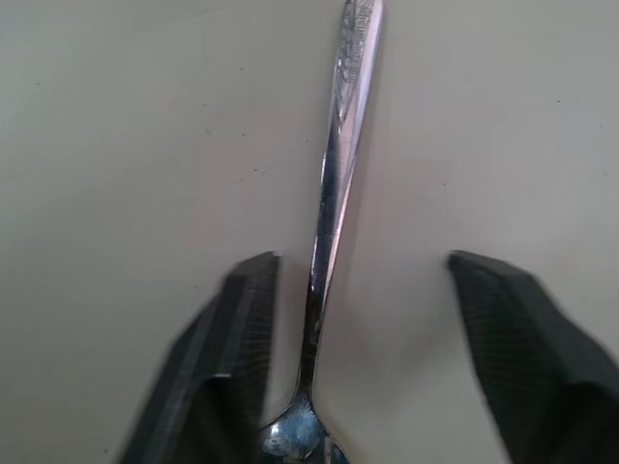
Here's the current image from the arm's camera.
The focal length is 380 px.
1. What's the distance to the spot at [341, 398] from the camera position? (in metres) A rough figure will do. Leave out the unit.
0.10
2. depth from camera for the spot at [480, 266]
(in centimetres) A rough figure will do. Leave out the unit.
8
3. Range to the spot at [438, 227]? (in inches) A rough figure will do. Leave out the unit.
4
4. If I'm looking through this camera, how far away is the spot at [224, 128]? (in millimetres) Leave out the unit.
119
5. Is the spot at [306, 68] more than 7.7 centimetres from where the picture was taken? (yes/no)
Yes.
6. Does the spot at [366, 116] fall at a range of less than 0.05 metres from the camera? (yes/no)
No.
